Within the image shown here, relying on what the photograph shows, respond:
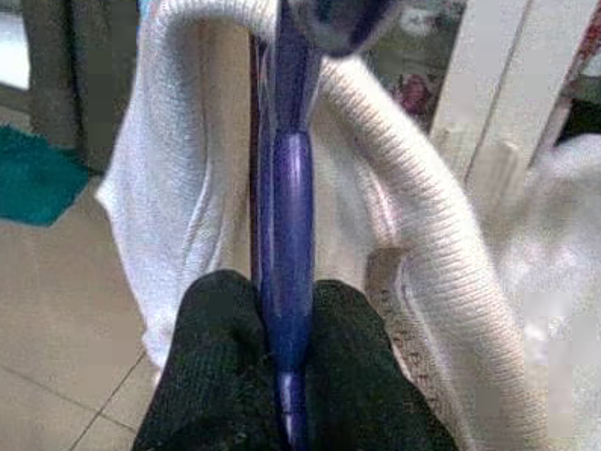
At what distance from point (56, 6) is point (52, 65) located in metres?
0.119

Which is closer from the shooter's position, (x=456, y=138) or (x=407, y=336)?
(x=407, y=336)

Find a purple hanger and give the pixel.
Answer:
(282, 208)

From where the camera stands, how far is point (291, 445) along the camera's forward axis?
0.070 meters

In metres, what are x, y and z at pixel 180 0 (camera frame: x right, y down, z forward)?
(-0.017, -0.031, 0.085)

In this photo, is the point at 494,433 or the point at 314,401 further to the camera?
the point at 494,433

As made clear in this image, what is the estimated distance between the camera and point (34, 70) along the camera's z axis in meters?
1.181

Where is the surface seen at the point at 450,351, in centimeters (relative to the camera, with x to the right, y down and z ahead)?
(2.2, 1.9, 9.3)

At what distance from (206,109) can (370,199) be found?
0.100 ft

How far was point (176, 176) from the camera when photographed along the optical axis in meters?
0.109

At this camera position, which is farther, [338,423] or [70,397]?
[70,397]

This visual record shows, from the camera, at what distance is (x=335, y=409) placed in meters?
0.067

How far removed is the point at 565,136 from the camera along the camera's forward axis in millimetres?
771

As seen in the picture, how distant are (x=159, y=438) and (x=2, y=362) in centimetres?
108.6

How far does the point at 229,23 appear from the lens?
3.49 inches

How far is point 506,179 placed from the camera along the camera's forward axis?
75.4 centimetres

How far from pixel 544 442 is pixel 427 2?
2.572ft

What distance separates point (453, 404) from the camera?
0.095 metres
